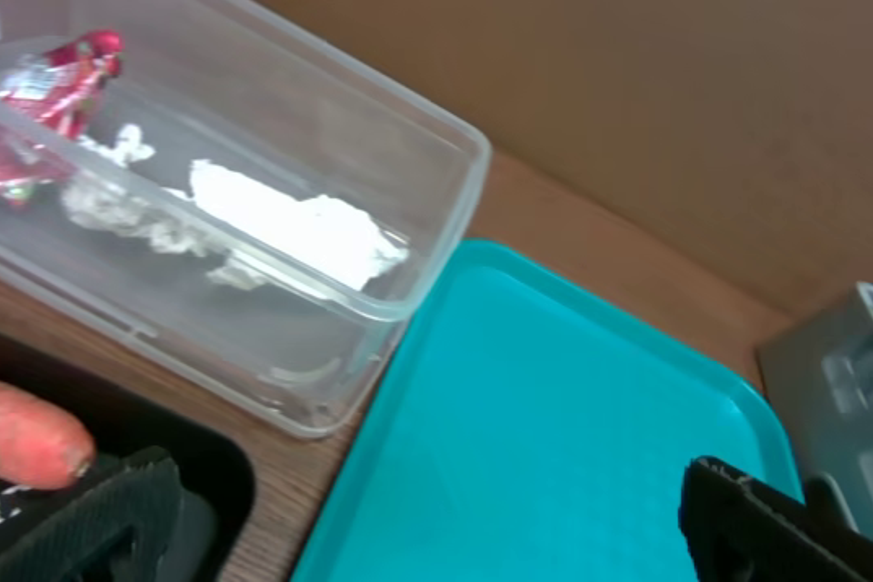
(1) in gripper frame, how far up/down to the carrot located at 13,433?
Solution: down by 60 millimetres
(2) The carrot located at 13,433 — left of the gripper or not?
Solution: yes
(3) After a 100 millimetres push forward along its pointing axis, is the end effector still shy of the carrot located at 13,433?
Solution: no
